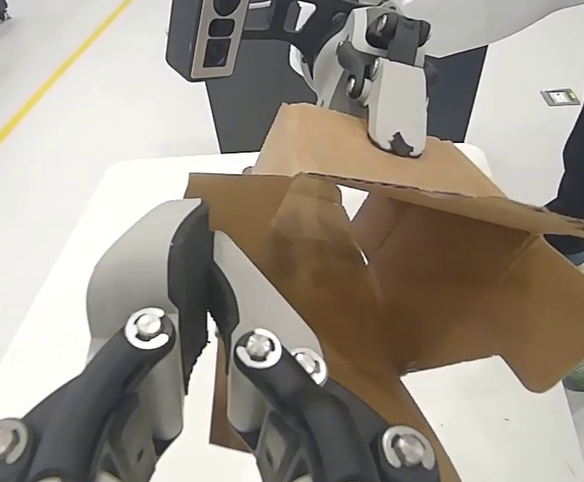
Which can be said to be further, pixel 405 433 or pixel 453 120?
pixel 453 120

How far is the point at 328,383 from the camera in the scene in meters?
0.09

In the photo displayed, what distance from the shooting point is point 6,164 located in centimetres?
188.8

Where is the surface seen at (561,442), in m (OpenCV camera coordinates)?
(0.224, 0.169, 0.384)

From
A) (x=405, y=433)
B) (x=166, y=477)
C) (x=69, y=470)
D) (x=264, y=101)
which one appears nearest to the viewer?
(x=69, y=470)

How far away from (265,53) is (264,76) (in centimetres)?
6.7

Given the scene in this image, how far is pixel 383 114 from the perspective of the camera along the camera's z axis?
178 millimetres

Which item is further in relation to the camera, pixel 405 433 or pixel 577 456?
pixel 577 456

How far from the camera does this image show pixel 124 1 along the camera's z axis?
136.54 inches

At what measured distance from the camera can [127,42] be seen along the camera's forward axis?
278.1cm

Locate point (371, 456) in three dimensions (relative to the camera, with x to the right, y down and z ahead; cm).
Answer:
(1.4, 3.7, 7.5)

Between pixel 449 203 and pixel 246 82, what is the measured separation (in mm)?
1129

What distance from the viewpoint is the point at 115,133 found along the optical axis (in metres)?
1.98

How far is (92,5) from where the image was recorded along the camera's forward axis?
3491 mm

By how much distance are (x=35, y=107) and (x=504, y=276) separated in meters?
2.79

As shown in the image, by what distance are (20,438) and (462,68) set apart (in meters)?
1.26

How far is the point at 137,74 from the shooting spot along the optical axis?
2.42 meters

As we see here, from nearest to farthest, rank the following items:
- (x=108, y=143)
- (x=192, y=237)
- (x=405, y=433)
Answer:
1. (x=405, y=433)
2. (x=192, y=237)
3. (x=108, y=143)

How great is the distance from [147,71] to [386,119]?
261.7 cm

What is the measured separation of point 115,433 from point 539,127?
2034mm

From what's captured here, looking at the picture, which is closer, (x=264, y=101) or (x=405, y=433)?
(x=405, y=433)

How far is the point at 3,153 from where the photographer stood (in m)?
1.96

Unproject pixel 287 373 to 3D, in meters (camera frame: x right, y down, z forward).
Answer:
(-0.001, 0.025, 0.081)
